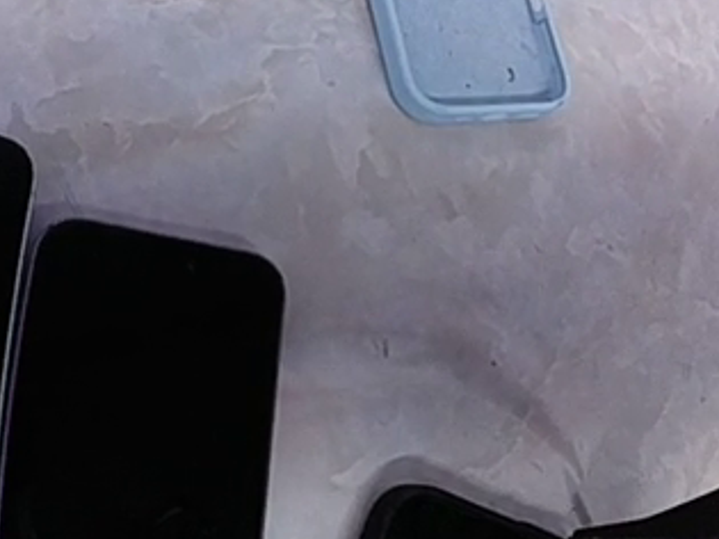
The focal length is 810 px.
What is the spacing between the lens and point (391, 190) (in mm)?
262

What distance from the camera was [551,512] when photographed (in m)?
0.264

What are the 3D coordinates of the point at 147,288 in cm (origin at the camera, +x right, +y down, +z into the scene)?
(-5.6, 0.5, 20.9)

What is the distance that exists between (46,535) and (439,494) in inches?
4.46

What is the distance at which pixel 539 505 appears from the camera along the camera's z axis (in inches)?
10.34

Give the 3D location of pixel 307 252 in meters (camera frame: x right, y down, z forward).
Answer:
(-0.016, -0.005, 0.244)

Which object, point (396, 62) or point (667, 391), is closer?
point (396, 62)

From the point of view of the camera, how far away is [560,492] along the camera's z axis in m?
0.268

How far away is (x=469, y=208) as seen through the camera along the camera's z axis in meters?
0.275

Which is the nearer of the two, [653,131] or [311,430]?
[311,430]

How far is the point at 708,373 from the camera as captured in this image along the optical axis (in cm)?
31.5

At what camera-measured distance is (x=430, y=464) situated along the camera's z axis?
24.7 cm

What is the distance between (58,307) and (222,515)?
0.228ft

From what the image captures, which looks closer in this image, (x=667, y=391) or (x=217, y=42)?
(x=217, y=42)

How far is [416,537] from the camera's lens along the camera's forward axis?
227 millimetres

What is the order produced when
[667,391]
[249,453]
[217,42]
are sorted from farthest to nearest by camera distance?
[667,391] → [217,42] → [249,453]

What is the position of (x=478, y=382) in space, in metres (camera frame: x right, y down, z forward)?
(0.039, 0.037, 0.262)

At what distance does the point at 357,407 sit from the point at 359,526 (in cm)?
3.6

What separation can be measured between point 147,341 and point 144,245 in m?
0.026

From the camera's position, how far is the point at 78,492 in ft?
0.626

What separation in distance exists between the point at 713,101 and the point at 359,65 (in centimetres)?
19.4

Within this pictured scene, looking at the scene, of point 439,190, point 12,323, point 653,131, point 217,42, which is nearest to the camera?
point 12,323

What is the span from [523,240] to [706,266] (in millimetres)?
103
